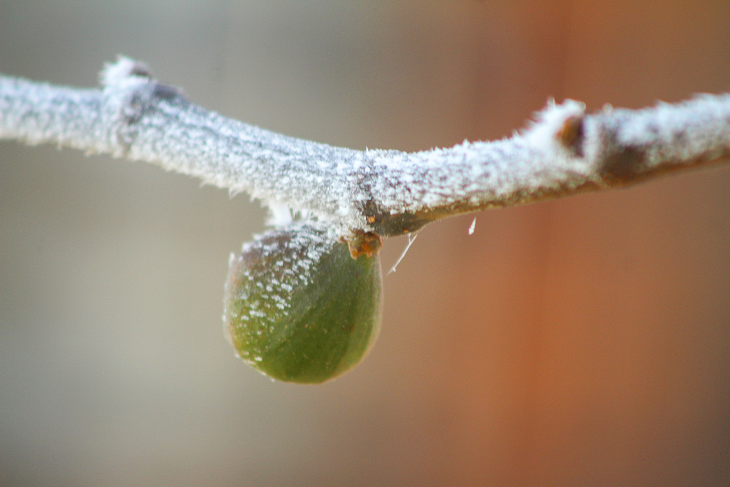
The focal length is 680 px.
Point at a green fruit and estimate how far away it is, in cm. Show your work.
Pixel: (302, 303)
Endpoints: (230, 263), (372, 343)
Span in pixels = sqrt((372 - 230)^2 + (343 - 263)^2) = 163 px
Physical span ≈ 1.8 cm
Distance from the camera = focal length * physical span / span in pixels = 680 * 1.8 / 163 = 7.5 cm
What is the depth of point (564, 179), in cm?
4.9
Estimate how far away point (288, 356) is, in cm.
7.7
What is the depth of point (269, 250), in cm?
7.6
